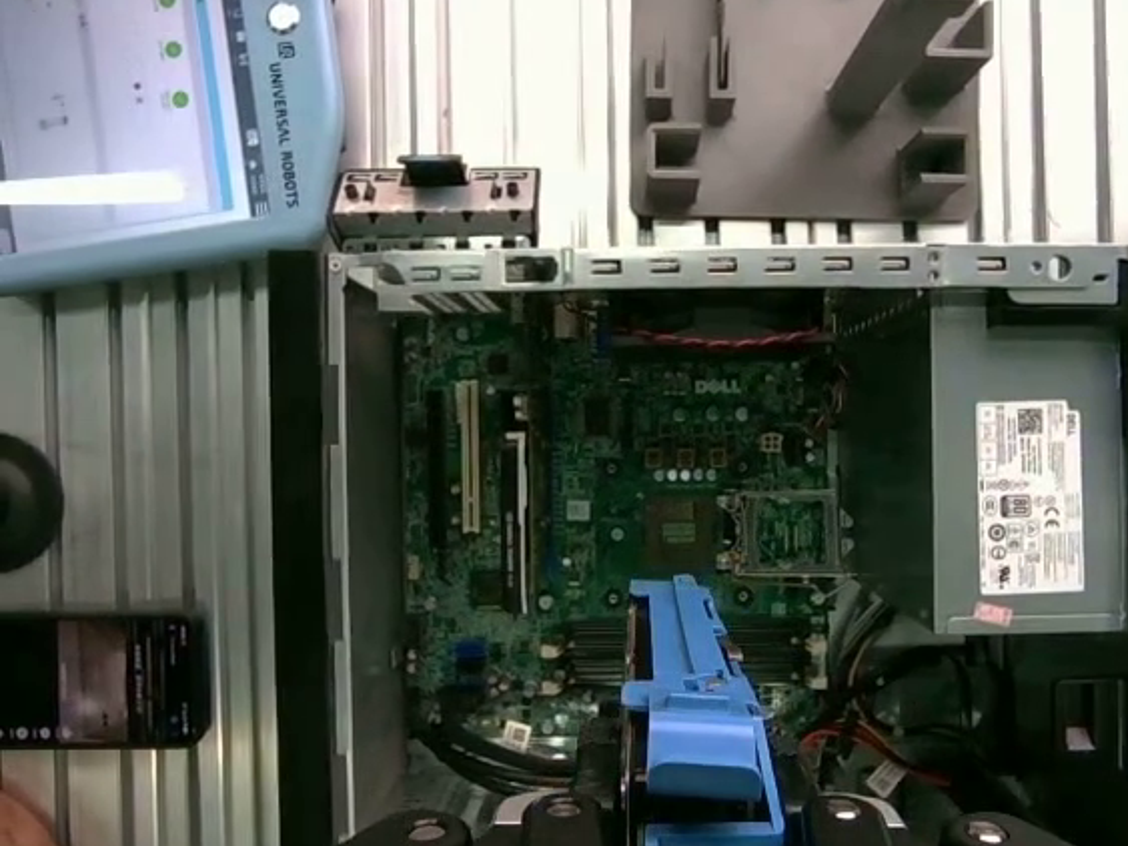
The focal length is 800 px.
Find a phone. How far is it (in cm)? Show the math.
Position in the image: (109, 680)
Endpoints: (105, 614), (105, 746)
Size in the image = 746 - 614 = 132 px
True size ≈ 7.8 cm
Depth = focal length * true size / size in the image = 800 * 7.8 / 132 = 47.3 cm
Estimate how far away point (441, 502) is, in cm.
44.9
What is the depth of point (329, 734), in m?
0.301
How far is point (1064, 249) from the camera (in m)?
0.302
